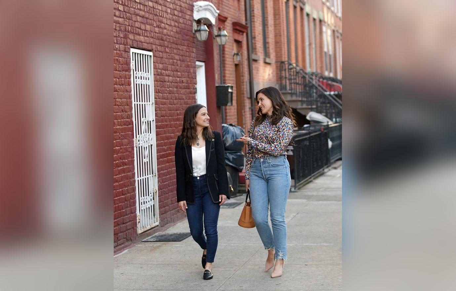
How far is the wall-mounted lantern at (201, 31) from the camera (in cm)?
1064.8
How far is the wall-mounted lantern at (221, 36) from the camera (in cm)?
1255.5
